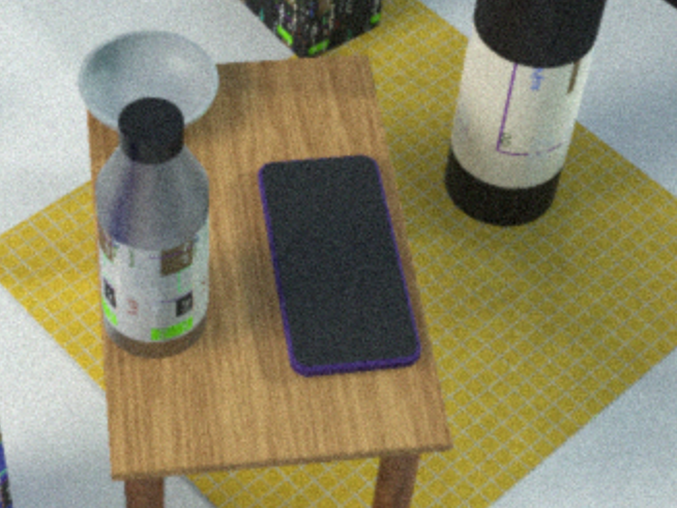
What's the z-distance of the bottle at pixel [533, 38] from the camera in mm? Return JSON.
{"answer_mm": 969}
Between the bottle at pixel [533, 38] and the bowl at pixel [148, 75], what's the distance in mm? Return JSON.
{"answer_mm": 226}
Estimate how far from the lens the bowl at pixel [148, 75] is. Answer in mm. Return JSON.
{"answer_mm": 972}
